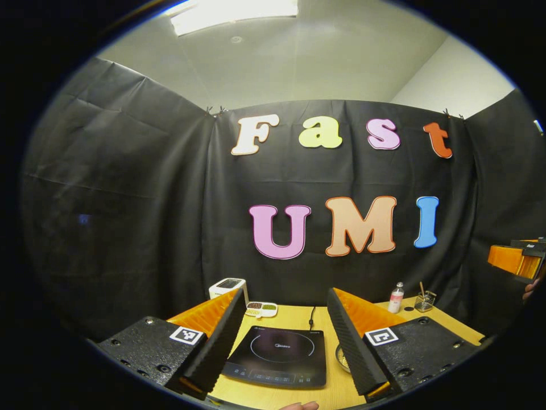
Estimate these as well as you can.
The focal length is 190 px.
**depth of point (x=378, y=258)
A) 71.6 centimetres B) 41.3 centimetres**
A

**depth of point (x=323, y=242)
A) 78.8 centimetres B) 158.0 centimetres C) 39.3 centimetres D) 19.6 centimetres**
A

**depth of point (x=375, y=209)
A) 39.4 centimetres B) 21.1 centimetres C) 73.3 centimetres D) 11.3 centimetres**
C

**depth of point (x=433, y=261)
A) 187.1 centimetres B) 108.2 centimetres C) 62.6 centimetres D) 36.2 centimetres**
C

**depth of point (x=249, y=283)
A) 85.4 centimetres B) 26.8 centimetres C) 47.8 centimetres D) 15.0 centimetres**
A

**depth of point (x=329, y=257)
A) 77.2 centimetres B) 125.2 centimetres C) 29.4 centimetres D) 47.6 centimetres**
A

